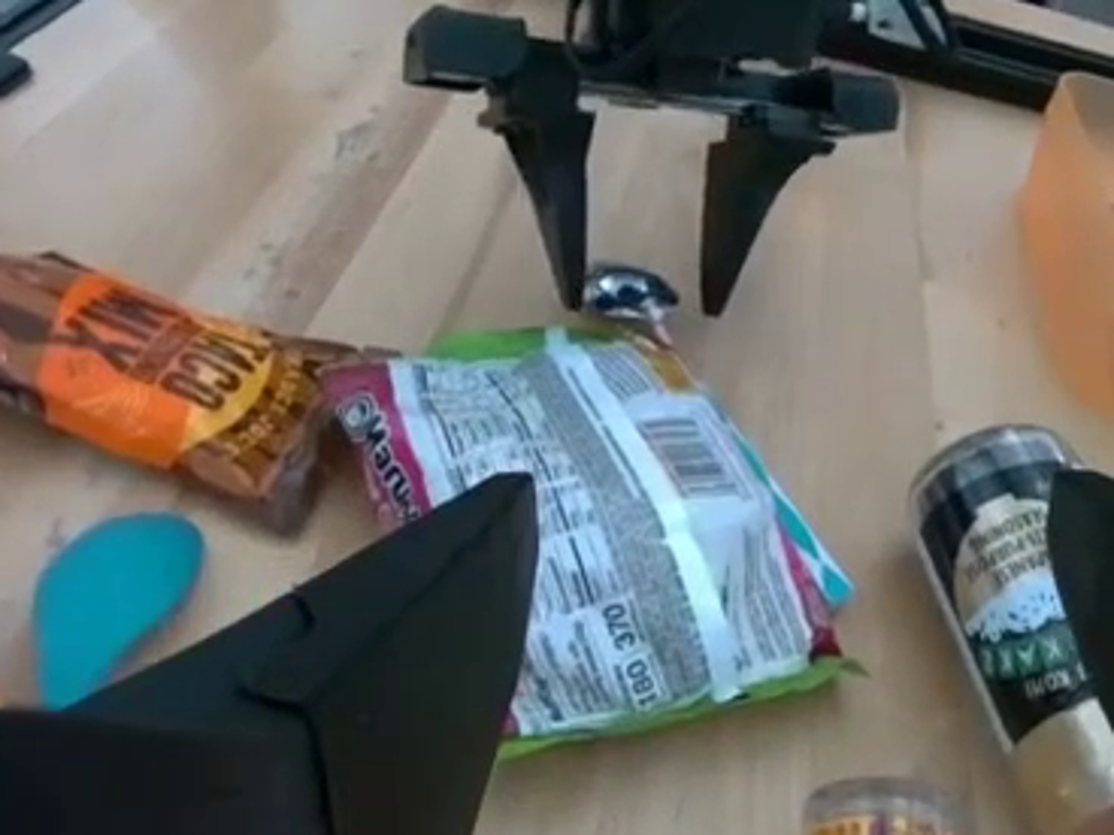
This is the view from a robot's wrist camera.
Longest side of the spoon located at [116, 582] — how long? Use cm. Leave out the unit. Answer: 5.2
